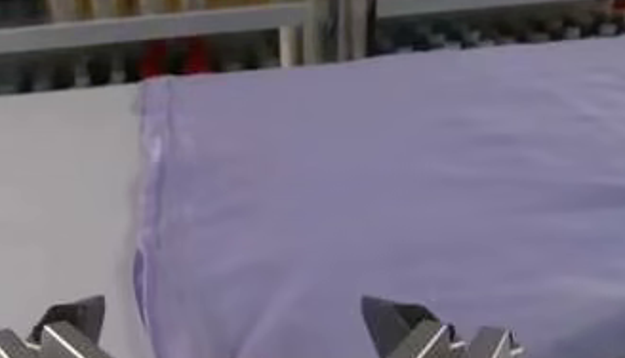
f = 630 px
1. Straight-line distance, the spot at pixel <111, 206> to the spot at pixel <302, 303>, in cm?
About 13 centimetres.
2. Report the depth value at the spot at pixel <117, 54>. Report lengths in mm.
Close to 1208 millimetres.
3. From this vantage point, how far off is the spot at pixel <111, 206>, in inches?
It's about 14 inches away.
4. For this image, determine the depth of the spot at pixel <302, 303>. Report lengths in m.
Looks like 0.29 metres.
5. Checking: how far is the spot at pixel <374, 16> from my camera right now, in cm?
About 99 centimetres.
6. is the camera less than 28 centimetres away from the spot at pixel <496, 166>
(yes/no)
no
